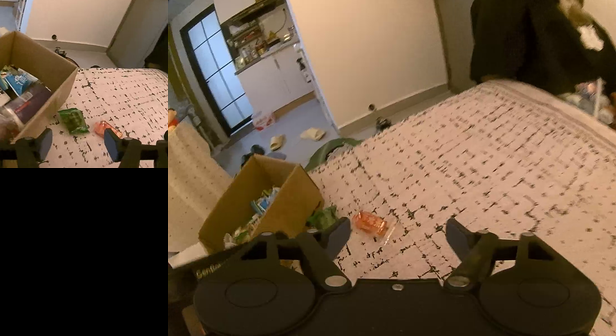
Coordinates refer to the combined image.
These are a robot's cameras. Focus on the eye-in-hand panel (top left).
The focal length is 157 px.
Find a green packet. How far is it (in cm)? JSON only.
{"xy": [73, 120], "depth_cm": 26.2}
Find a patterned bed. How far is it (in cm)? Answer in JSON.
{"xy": [133, 100], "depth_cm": 40.3}
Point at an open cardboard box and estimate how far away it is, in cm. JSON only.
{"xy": [46, 107], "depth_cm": 18.5}
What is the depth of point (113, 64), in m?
1.534
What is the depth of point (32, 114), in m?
0.222
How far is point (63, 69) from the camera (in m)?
0.274
